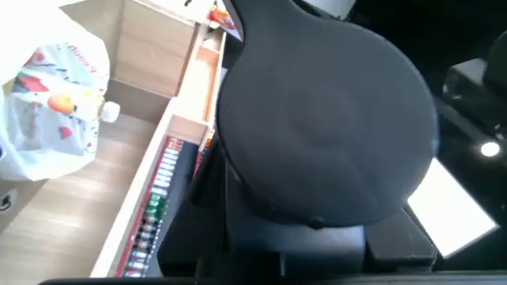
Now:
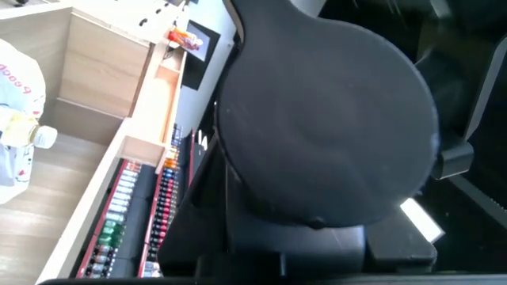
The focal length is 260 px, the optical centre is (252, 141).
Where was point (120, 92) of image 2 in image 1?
[168, 72]
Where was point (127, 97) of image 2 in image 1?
[174, 77]
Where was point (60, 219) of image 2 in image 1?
[118, 188]
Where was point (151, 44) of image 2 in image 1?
[197, 24]
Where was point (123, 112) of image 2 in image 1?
[170, 92]
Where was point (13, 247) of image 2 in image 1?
[84, 209]
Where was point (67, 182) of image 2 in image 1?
[124, 156]
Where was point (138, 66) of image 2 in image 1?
[184, 47]
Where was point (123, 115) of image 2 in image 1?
[170, 95]
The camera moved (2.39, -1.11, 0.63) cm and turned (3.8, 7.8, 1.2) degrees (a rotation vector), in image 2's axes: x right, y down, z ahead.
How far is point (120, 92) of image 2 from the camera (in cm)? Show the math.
In image 1: (168, 72)
Lens distortion: small
Without the rotation = (168, 72) rotated by (-3.8, -7.8, -1.2) degrees = (127, 89)
Parallax in x = 127 - 120 = 7 px, too small to triangulate
Estimated depth ≈ 96.1 cm
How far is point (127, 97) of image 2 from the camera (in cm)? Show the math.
In image 1: (174, 77)
Lens distortion: small
Without the rotation = (174, 77) rotated by (-3.8, -7.8, -1.2) degrees = (134, 94)
Parallax in x = 134 - 127 = 7 px, too small to triangulate
Estimated depth ≈ 97.6 cm
